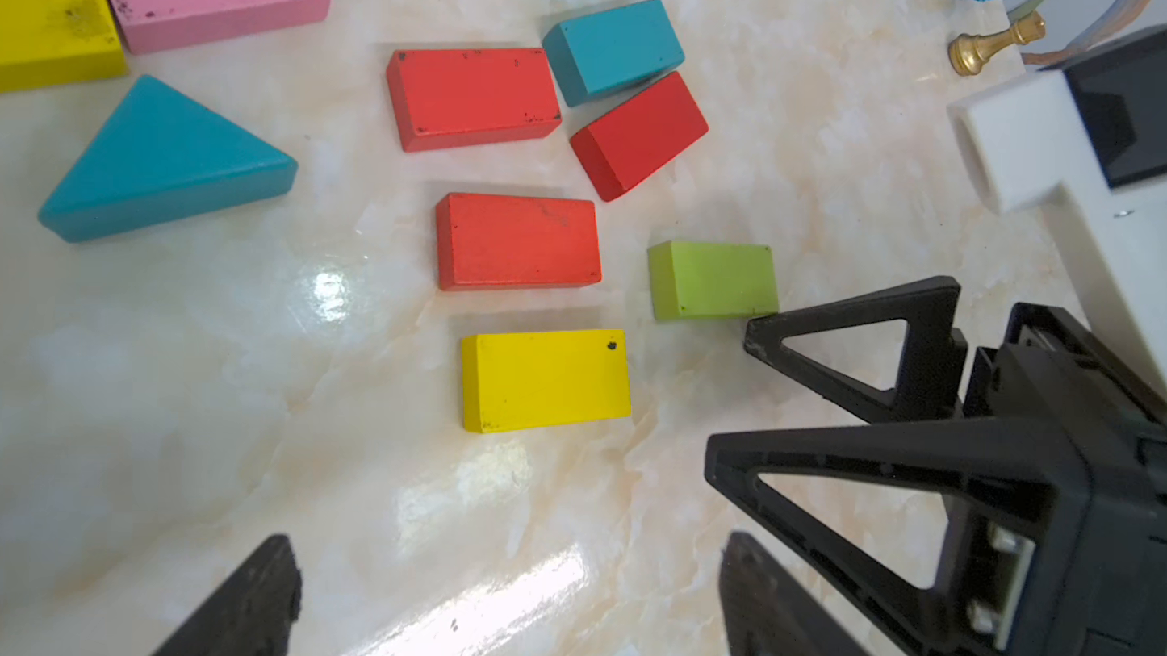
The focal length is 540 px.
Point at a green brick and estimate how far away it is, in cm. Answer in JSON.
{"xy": [705, 280], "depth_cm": 22.4}
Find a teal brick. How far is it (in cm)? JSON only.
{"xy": [613, 48], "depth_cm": 22.5}
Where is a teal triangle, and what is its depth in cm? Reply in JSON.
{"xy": [173, 162], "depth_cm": 13.3}
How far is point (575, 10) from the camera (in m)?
0.238
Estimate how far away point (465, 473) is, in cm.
18.3
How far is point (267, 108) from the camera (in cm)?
17.4
